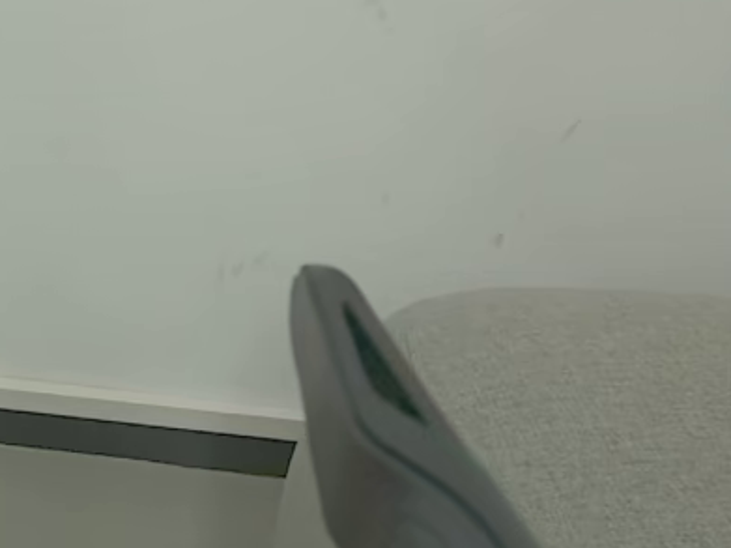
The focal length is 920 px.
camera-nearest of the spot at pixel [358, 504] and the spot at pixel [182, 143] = the spot at pixel [358, 504]
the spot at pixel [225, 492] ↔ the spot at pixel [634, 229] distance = 40 cm
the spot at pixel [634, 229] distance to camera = 77 cm
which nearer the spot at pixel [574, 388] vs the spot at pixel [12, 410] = the spot at pixel [574, 388]
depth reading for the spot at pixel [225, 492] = 82 cm
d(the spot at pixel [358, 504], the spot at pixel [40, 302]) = 70 cm
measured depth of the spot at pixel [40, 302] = 73 cm
